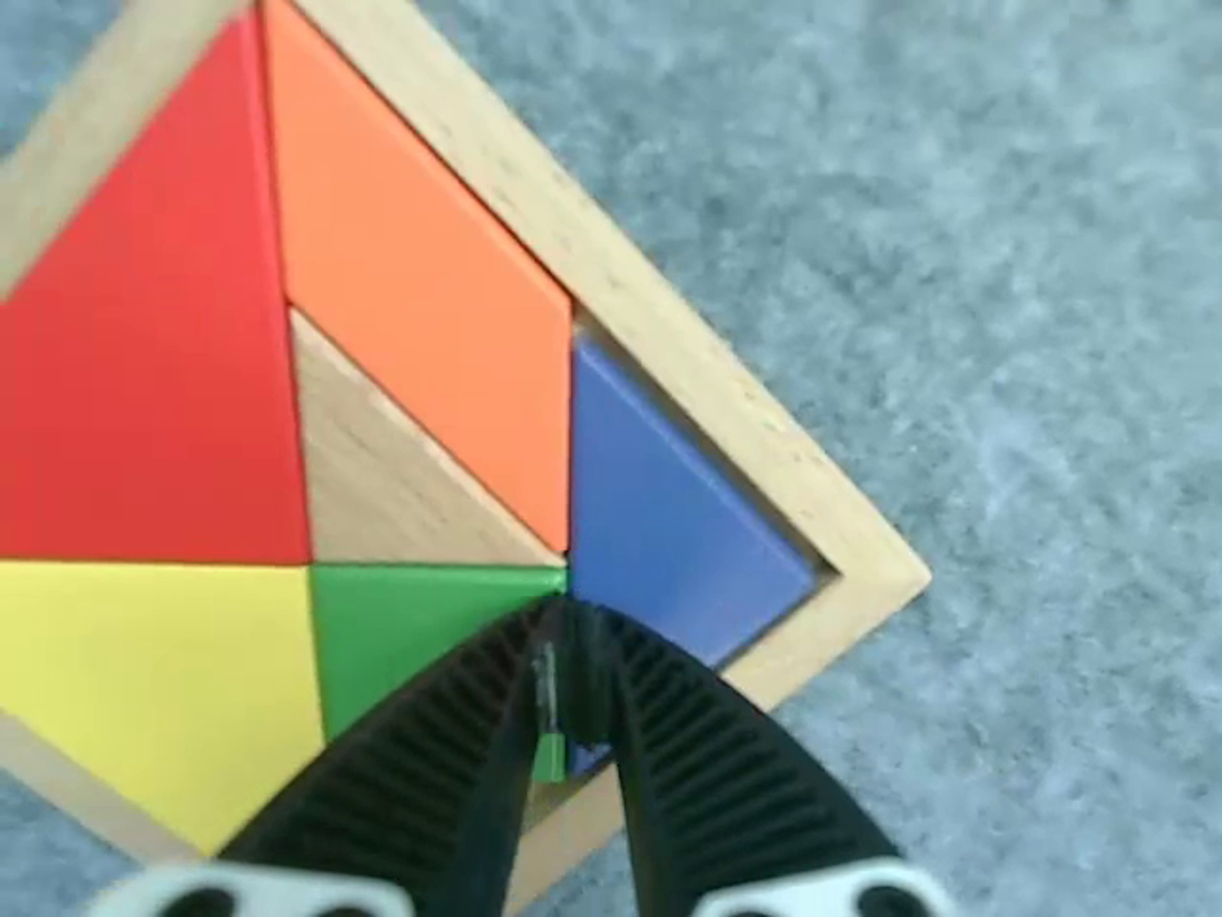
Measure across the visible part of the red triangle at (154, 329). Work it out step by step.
True span ≈ 5.4 cm
Edge pixels: (154, 119), (154, 558)
Span in the image = 558 - 119 = 439 px
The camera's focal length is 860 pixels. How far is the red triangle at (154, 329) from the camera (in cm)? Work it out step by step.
Depth = focal length × true span / span in the image = 860 × 5.4 / 439 = 10.6 cm
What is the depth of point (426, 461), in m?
0.111
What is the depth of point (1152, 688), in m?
0.127
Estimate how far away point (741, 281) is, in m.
0.109
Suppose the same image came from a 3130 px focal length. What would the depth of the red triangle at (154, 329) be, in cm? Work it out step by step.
Depth = focal length × true span / span in the image = 3130 × 5.4 / 439 = 38.5 cm
